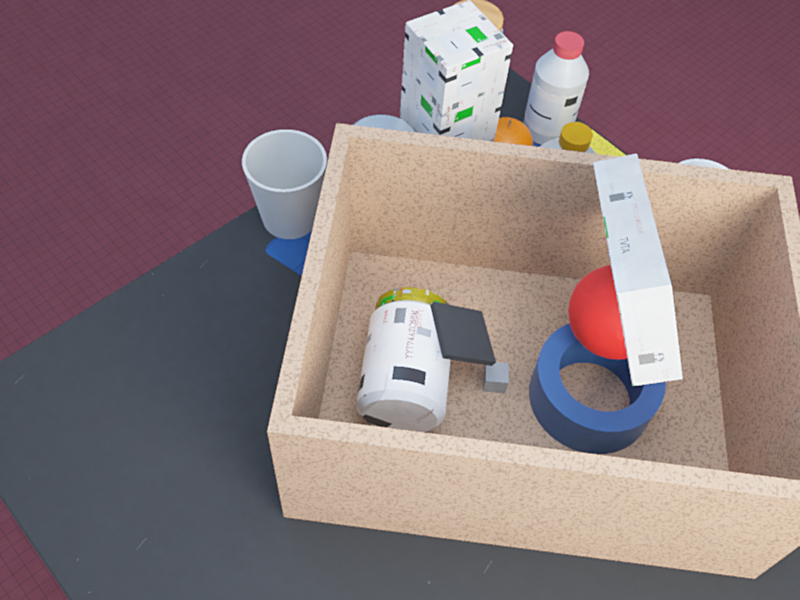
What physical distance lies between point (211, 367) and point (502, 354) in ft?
0.911

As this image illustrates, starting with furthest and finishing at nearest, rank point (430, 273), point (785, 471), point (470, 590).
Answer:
1. point (430, 273)
2. point (470, 590)
3. point (785, 471)

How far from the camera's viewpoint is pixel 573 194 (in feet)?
2.546

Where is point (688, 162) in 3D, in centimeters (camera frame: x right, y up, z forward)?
(29.3, 14.0, 86.9)

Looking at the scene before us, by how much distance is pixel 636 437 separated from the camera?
0.768 meters

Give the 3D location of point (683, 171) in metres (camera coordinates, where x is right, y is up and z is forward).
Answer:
(0.246, 0.112, 0.743)

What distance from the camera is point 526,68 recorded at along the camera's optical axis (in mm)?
2000

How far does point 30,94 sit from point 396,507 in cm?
157.2

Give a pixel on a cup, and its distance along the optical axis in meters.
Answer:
[286,170], 0.895 meters

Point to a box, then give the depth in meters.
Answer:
(454,73), 0.757 meters

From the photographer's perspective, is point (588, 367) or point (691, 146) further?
point (691, 146)

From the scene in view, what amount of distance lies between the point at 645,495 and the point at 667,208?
28.9cm

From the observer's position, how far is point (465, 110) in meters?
0.807

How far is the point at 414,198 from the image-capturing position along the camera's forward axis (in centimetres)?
80.6

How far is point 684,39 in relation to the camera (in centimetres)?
208.4

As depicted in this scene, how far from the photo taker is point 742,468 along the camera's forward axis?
0.738 metres

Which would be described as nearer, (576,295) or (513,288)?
(576,295)

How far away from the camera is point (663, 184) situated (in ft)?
2.466

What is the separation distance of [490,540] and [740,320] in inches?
12.06
